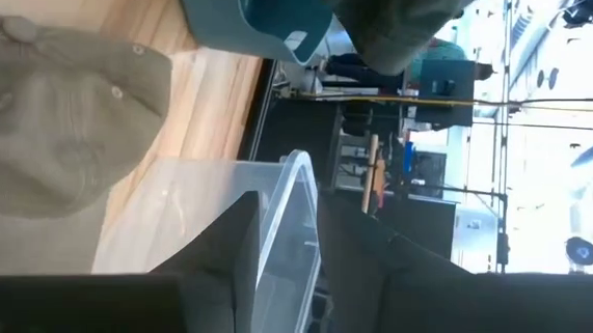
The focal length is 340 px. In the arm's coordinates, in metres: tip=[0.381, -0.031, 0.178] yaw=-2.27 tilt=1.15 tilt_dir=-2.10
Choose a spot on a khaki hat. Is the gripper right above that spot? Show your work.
Khaki hat: at (50, 94)
Where the gripper would land: (50, 165)
Offset right in the image ≈ 0.013 m
Offset up in the image ≈ 0.033 m
Image right, in the arm's axes = (cos(yaw), sin(yaw)) = (cos(-2.27), sin(-2.27)) = (-0.644, -0.765)
Image up, in the arm's axes = (-sin(yaw), cos(yaw)) = (0.765, -0.644)
Move = offset right * image right + offset up * image up = 0.013 * (-0.644, -0.765) + 0.033 * (0.765, -0.644) = (0.017, -0.031) m
Goal = tip + move = (0.381, -0.031) + (0.017, -0.031) = (0.398, -0.062) m
Length of the move = sqrt(0.017^2 + (-0.031)^2) = 0.035 m
Lined up (within 0.02 m)? 0.035 >= 0.02, so no
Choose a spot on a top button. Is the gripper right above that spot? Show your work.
Top button: at (20, 28)
Where the gripper would land: (50, 165)
Offset right in the image ≈ 0.028 m, after correcting for the viewing angle (in raw pixels, the point is left of the landing spot)
Offset up in the image ≈ 0.069 m
Image right, in the arm's axes = (cos(yaw), sin(yaw)) = (cos(-2.27), sin(-2.27)) = (-0.644, -0.765)
Image up, in the arm's axes = (-sin(yaw), cos(yaw)) = (0.765, -0.644)
Move = offset right * image right + offset up * image up = 0.028 * (-0.644, -0.765) + 0.069 * (0.765, -0.644) = (0.035, -0.066) m
Goal = tip + move = (0.381, -0.031) + (0.035, -0.066) = (0.416, -0.097) m
Length of the move = sqrt(0.035^2 + (-0.066)^2) = 0.075 m
Lined up (within 0.02 m)? 0.075 >= 0.02, so no
